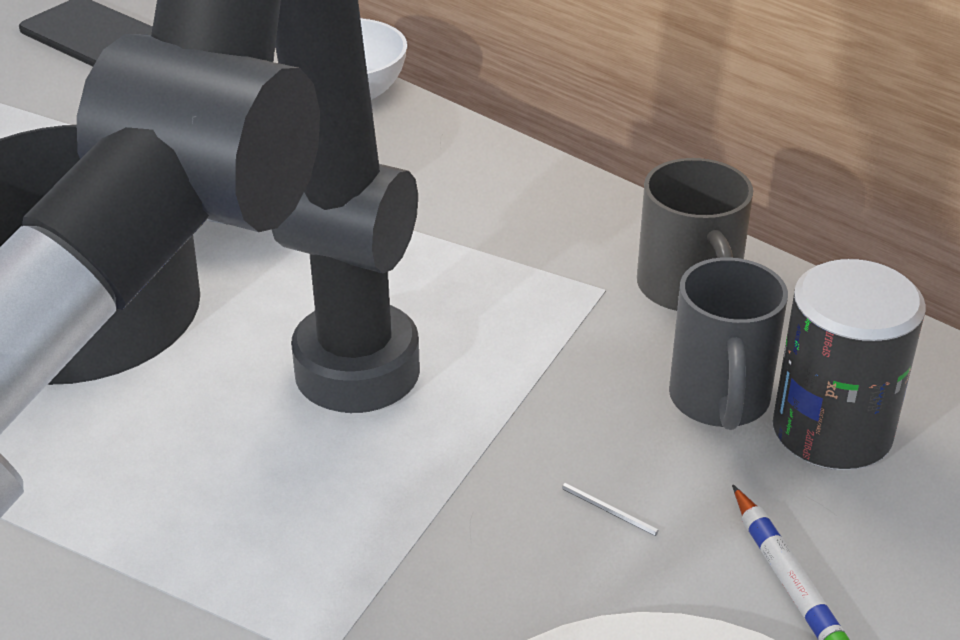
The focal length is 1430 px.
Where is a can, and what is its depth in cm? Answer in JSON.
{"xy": [847, 363], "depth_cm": 80.7}
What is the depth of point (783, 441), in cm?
87.3
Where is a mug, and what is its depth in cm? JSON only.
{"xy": [725, 343], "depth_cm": 85.2}
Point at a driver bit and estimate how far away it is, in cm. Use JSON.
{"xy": [610, 509], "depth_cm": 83.4}
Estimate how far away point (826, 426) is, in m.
0.84
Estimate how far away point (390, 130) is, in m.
1.17
